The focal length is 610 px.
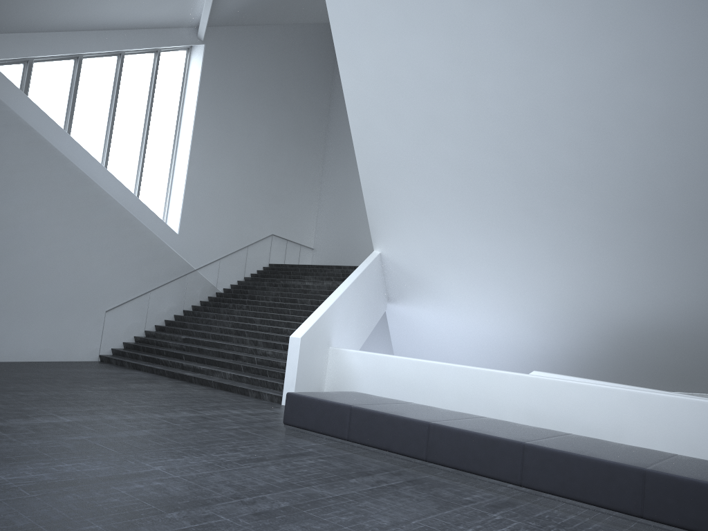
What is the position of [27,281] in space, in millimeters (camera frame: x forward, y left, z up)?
(13552, 7220, -344)

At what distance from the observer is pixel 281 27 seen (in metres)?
22.6

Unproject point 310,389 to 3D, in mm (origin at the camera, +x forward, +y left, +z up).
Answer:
(12123, 854, -2454)

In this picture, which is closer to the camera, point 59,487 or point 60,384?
point 59,487

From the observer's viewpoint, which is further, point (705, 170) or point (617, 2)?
point (705, 170)

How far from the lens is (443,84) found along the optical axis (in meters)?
11.3

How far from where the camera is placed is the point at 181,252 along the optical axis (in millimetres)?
18211

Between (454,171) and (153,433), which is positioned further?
(454,171)

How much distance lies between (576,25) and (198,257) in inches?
523

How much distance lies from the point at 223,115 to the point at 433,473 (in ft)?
50.9

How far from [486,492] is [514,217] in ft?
23.7

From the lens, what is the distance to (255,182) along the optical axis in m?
21.6

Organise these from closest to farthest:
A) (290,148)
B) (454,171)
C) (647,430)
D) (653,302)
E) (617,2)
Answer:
(617,2) → (647,430) → (653,302) → (454,171) → (290,148)

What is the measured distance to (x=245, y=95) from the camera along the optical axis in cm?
2070

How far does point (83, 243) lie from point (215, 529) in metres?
12.1

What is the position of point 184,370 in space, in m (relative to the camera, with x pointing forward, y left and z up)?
(13.94, 3.86, -2.38)

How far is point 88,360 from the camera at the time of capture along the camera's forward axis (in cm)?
1524

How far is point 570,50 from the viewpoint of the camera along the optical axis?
9.21 meters

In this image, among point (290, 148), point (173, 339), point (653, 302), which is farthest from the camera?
point (290, 148)

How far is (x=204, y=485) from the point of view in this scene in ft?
18.0

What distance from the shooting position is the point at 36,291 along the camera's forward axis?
45.3ft

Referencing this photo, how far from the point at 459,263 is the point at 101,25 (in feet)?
34.0

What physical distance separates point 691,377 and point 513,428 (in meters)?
6.99
